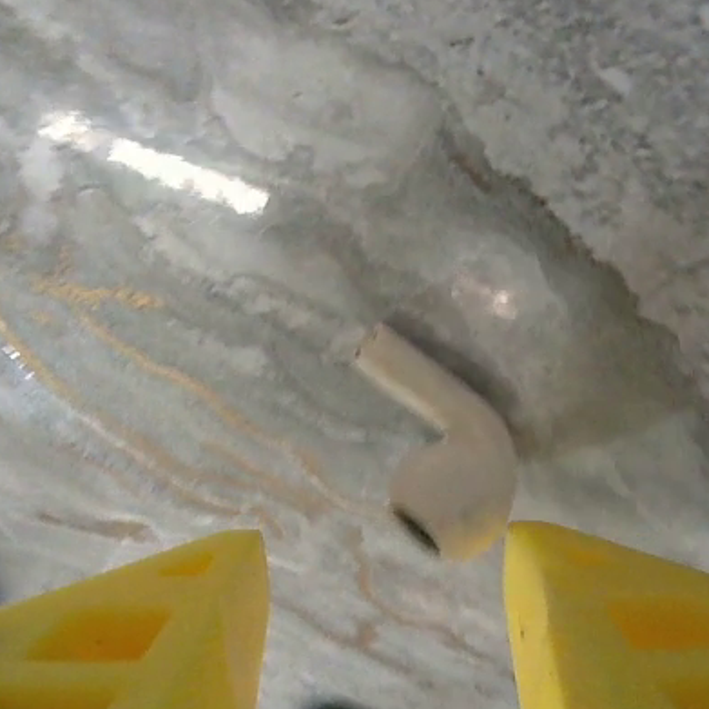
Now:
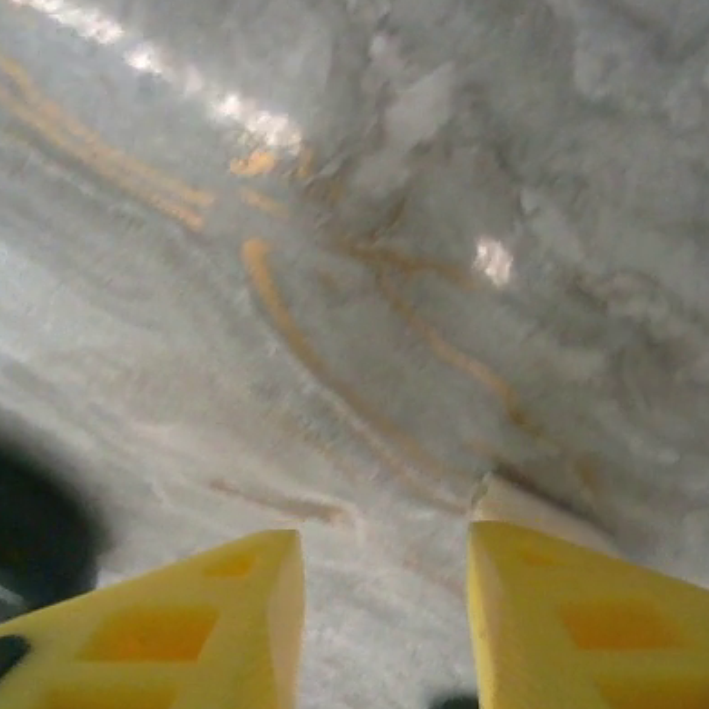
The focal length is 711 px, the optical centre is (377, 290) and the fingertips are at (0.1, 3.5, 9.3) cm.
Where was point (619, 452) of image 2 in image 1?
[318, 437]
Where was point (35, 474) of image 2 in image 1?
out of view
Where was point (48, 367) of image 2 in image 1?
out of view
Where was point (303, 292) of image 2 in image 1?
[30, 330]
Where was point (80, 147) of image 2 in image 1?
out of view
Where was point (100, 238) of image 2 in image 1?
out of view
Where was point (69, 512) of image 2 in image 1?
out of view
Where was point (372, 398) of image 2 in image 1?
[117, 416]
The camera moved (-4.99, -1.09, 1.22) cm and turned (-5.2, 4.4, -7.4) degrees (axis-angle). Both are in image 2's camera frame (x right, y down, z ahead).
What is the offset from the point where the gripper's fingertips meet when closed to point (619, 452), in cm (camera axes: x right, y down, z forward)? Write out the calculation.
Same point in image 1: (318, 437)
Lens distortion: small
Without the rotation = (318, 437) rotated by (5.2, -4.4, 7.4) degrees = (250, 360)
Shift in x = 250 - 619 = -369 px
Pixels from centre = 250 - 377 = -127 px
Depth = (focal length · move right - pixels from centre · move ahead) / shift = (711 · (-4.99) - (-127) · 1.22) / (-369) = (-3547.89 - (-154.94)) / (-369) = -3392.95 / (-369) = 9.2 cm
Right of the camera = (x - centre x) · depth / focal length = (619 - 377) · 9.2 / 711 = 3.1 cm
Down from the camera = (y - centre y) · depth / focal length = (452 - 290) · 9.2 / 711 = 2.1 cm
From the fingertips = (right, down, depth) - fingertips = (3.1, 2.1, 9.2) - (0.1, 3.5, 9.3) = (3.0, -1.4, -0.1) cm
Between the fingers? maybe
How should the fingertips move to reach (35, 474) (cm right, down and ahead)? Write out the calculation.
Same point in image 1: out of view, so can't triangulate
Depth ≈ 12.6 cm
Right of the camera = (x - centre x) · depth / focal length = (35 - 377) · 12.6 / 711 = -6.1 cm
Down from the camera = (y - centre y) · depth / focal length = (474 - 290) · 12.6 / 711 = 3.3 cm
From the fingertips = (right, down, depth) - fingertips = (-6.1, 3.3, 12.6) - (0.1, 3.5, 9.3) = (-6.2, -0.2, 3.3) cm
Between the fingers? no
